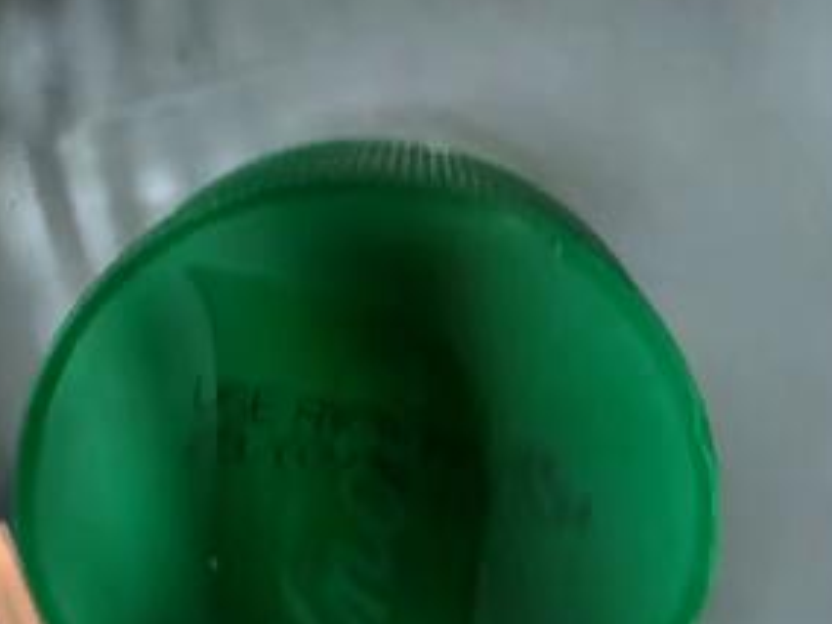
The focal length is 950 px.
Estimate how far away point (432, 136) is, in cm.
16.8
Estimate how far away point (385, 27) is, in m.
0.164
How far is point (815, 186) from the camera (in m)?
0.170
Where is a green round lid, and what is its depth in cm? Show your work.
Position in the image: (367, 478)
Edge pixels: (19, 457), (713, 457)
Apparent size = 713 - 19 = 694 px
Real size ~ 6.4 cm
Distance from the camera = focal length * real size / apparent size = 950 * 6.4 / 694 = 8.8 cm
